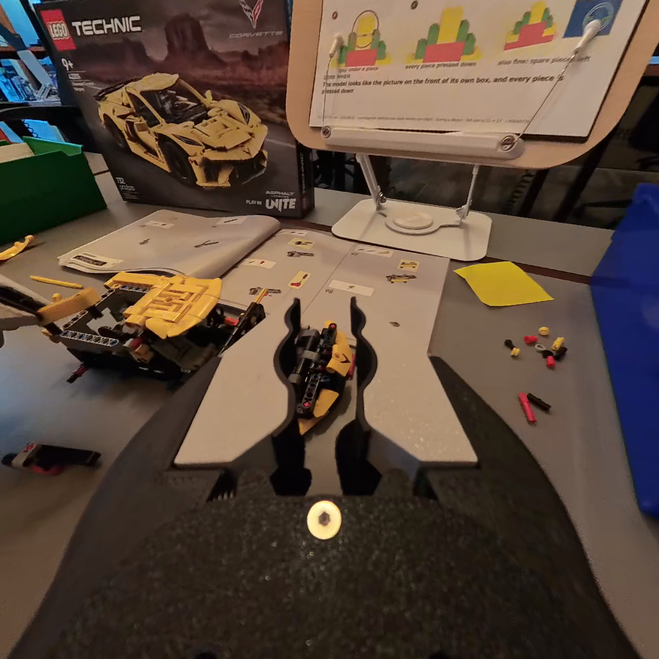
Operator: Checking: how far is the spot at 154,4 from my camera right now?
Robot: About 13.6 inches
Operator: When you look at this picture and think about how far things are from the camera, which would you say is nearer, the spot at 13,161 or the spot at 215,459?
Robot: The spot at 215,459
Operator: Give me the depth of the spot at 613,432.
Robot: About 7.7 inches
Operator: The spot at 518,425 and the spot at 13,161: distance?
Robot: About 28.2 inches
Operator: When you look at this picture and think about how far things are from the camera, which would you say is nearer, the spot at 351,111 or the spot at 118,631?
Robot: The spot at 118,631
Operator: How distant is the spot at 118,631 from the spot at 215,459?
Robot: About 1.1 inches
